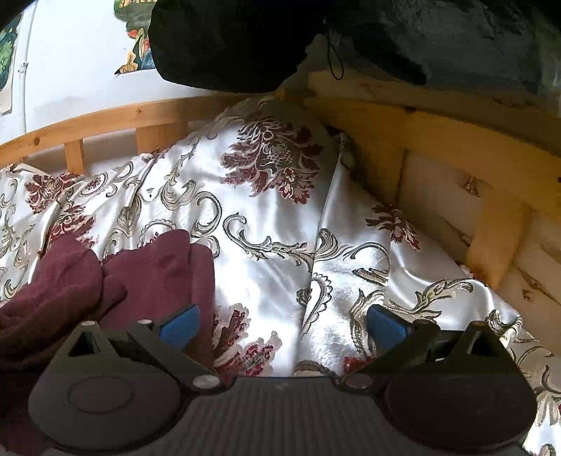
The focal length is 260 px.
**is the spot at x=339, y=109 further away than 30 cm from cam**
Yes.

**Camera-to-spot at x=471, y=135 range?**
The spot at x=471, y=135 is at a depth of 19.3 cm.

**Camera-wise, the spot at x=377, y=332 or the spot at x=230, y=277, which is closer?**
Out of the spot at x=377, y=332 and the spot at x=230, y=277, closest to the camera is the spot at x=377, y=332.

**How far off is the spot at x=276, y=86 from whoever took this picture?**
The depth of the spot at x=276, y=86 is 32.2 cm.

